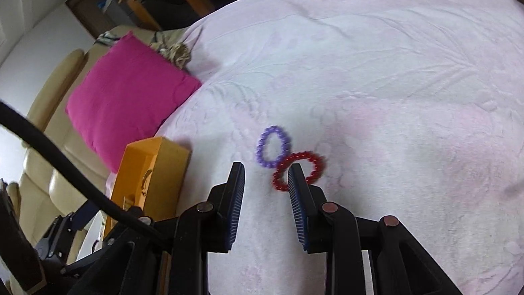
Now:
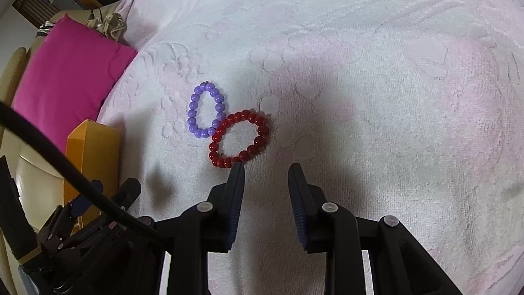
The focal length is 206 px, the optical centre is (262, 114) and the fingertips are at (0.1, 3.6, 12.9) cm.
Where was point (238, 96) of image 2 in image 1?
[300, 140]
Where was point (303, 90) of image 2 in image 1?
[348, 141]
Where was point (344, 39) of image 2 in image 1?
[380, 106]
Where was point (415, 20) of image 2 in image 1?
[434, 91]
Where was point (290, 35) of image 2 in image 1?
[343, 99]
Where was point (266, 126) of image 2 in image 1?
[320, 164]
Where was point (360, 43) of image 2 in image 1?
[391, 110]
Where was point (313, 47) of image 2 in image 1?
[358, 111]
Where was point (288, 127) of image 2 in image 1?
[335, 166]
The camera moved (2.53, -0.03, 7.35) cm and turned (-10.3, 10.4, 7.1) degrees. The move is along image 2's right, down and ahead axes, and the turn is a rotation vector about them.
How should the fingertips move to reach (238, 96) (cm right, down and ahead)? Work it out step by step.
In image 1: (300, 140)
Lens distortion: small
With the camera's turn undone = (300, 140) rotated by (10.3, -10.4, -7.1) degrees = (263, 100)
Disparity in x = 263 - 238 = 25 px
Pixels from centre = 263 - 262 = 1 px
Depth = (focal length * move right - pixels from centre * move ahead) / disparity = (206 * 2.53 - 1 * 7.35) / 25 = (521.18 - 7.35) / 25 = 513.83 / 25 = 20.6 cm
Right of the camera = (x - centre x) * depth / focal length = (238 - 262) * 20.6 / 206 = -2.4 cm
Down from the camera = (y - centre y) * depth / focal length = (96 - 114) * 20.6 / 206 = -1.8 cm
Offset = (right, down, depth) - fingertips = (-2.4, -1.8, 20.6) - (0.1, 3.6, 12.9) = (-2.5, -5.4, 7.7) cm
If I closed now, would that point be between the fingertips? no
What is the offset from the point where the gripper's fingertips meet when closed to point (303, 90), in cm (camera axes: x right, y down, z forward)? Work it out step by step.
In image 1: (348, 141)
Lens distortion: small
With the camera's turn undone = (348, 141) rotated by (10.3, -10.4, -7.1) degrees = (307, 95)
Disparity in y = 95 - 90 = 5 px, too small to triangulate
Depth by eye ~ 16.7 cm
Right of the camera = (x - centre x) * depth / focal length = (303 - 262) * 16.7 / 206 = 3.3 cm
Down from the camera = (y - centre y) * depth / focal length = (90 - 114) * 16.7 / 206 = -1.9 cm
Offset = (right, down, depth) - fingertips = (3.3, -1.9, 16.7) - (0.1, 3.6, 12.9) = (3.2, -5.5, 3.8) cm
If I closed now, would that point be between the fingertips? no
